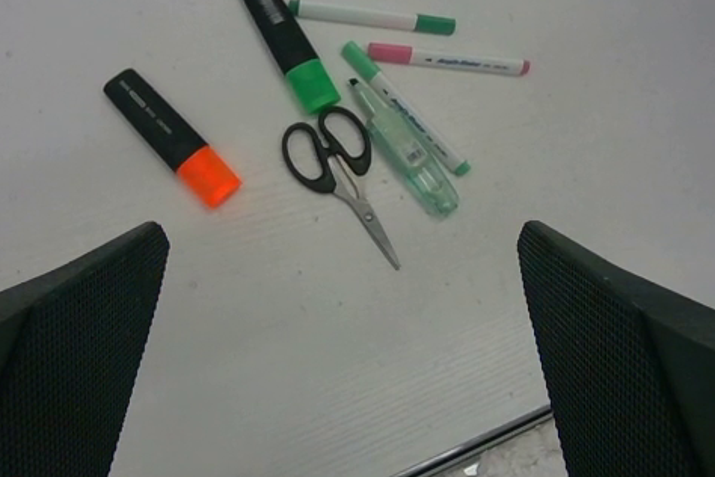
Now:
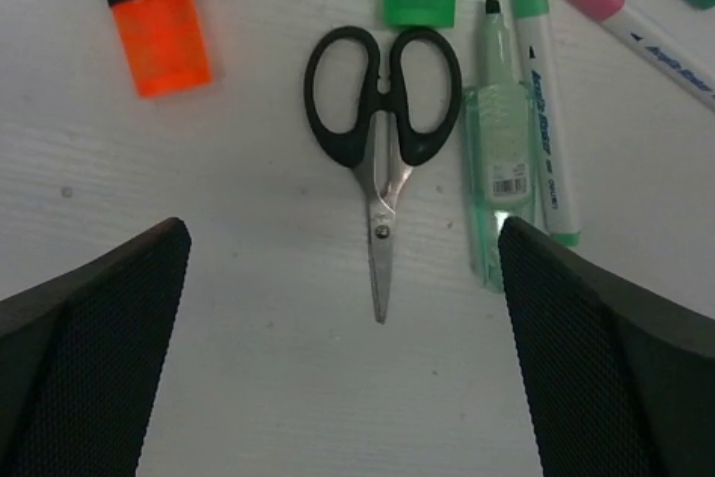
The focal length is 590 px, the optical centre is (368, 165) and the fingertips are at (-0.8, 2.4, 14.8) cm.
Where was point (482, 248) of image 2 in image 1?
[425, 197]
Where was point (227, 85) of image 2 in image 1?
[248, 184]
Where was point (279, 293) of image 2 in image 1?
[335, 281]
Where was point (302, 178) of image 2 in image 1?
[311, 212]
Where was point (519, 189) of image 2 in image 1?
[421, 154]
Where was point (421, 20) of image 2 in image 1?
[323, 101]
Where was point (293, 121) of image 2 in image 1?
[290, 185]
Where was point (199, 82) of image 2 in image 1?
[234, 185]
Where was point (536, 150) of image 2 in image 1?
[417, 133]
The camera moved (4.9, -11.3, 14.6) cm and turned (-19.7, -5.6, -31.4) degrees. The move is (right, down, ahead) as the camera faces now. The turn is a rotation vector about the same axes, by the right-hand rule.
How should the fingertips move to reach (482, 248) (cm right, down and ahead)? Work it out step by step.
In image 1: (425, 197)
Lens distortion: small
With the camera's turn undone = (425, 197) rotated by (19.7, 5.6, 31.4) degrees = (514, 42)
Parallax in y = 42 - 248 = -206 px
Pixels from centre = 42 - 165 = -123 px
Depth = (focal length × move down - pixels from centre × move ahead) / parallax = (590 × (-11.3) - (-123) × 14.6) / (-206) = (-6667 - (-1795.8)) / (-206) = -4871.2 / (-206) = 23.6 cm
Right of the camera = (x - centre x) × depth / focal length = (482 - 368) × 23.6 / 590 = 4.6 cm
Down from the camera = (y - centre y) × depth / focal length = (248 - 165) × 23.6 / 590 = 3.3 cm
From the fingertips = (right, down, depth) - fingertips = (4.6, 3.3, 23.6) - (-0.8, 2.4, 14.8) = (5.4, 0.9, 8.8) cm
Would the fingertips close on that exact spot? no
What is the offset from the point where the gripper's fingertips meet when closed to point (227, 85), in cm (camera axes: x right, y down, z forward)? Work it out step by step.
In image 1: (248, 184)
Lens distortion: small
With the camera's turn undone = (248, 184) rotated by (19.7, 5.6, 31.4) degrees = (364, -68)
Parallax in y = -68 - 85 = -153 px
Pixels from centre = -68 - 165 = -233 px
Depth = (focal length × move down - pixels from centre × move ahead) / parallax = (590 × (-11.3) - (-233) × 14.6) / (-153) = (-6667 - (-3401.8)) / (-153) = -3265.2 / (-153) = 21.3 cm
Right of the camera = (x - centre x) × depth / focal length = (227 - 368) × 21.3 / 590 = -5.1 cm
Down from the camera = (y - centre y) × depth / focal length = (85 - 165) × 21.3 / 590 = -2.9 cm
From the fingertips = (right, down, depth) - fingertips = (-5.1, -2.9, 21.3) - (-0.8, 2.4, 14.8) = (-4.3, -5.3, 6.5) cm
Would the fingertips close on that exact spot? no
